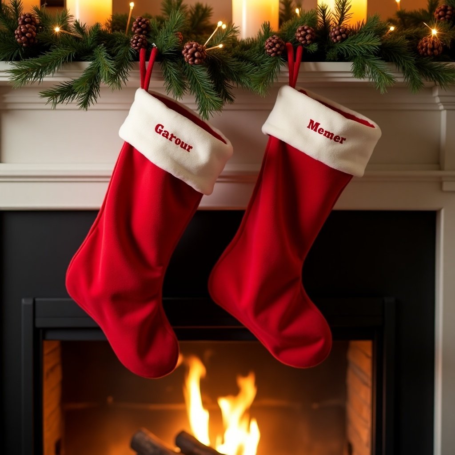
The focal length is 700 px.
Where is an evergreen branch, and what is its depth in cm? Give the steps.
Location: (39, 67)
Endpoints: (10, 79), (74, 50)
Size in the image = √((74 − 10)² + (79 − 50)²) = 70 px
Real size ≈ 10.5 cm
Depth = focal length × real size / size in the image = 700 × 10.5 / 70 = 105.0 cm
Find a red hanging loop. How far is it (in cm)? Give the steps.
Location: (290, 61)
Endpoints: (289, 42), (291, 86)
Size in the image = √((291 − 289)² + (86 − 42)²) = 44 px
Real size ≈ 6.5 cm
Depth = focal length × real size / size in the image = 700 × 6.5 / 44 = 103.4 cm
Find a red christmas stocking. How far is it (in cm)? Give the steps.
Location: (145, 227)
Endpoints: (118, 357), (154, 49)
Size in the image = √((154 − 118)² + (357 − 49)²) = 310 px
Real size ≈ 45.9 cm
Depth = focal length × real size / size in the image = 700 × 45.9 / 310 = 103.6 cm
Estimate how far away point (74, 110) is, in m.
1.14
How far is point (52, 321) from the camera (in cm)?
116.7
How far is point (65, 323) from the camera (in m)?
1.17
